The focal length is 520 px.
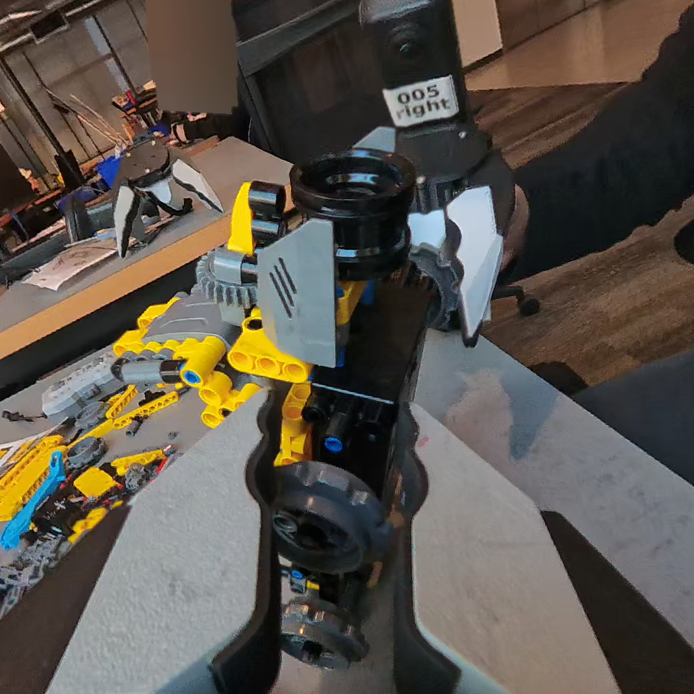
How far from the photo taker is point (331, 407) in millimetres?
139

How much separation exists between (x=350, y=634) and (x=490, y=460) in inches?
6.08

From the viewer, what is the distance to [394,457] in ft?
0.444

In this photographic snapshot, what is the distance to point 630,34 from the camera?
14.663 feet

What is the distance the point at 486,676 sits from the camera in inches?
2.31

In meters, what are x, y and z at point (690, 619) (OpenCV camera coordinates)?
(0.124, 0.099, 0.174)

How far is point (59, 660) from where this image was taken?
0.060 metres

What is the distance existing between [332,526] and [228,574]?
0.162 feet

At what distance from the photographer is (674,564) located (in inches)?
7.65

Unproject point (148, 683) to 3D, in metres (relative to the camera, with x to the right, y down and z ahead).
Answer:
(-0.025, 0.042, 0.057)

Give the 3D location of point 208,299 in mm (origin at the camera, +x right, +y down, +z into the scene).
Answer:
(-42, -12, 164)

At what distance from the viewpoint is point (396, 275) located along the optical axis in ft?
0.601

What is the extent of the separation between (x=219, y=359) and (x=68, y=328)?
722 millimetres

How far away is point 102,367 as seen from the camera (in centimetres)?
57.7

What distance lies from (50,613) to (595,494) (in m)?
0.234

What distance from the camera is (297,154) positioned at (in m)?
1.237
